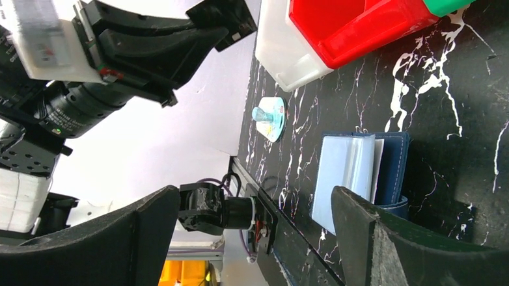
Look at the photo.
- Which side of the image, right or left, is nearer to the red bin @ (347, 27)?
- right
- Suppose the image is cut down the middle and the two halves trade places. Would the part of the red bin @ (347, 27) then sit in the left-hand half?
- yes
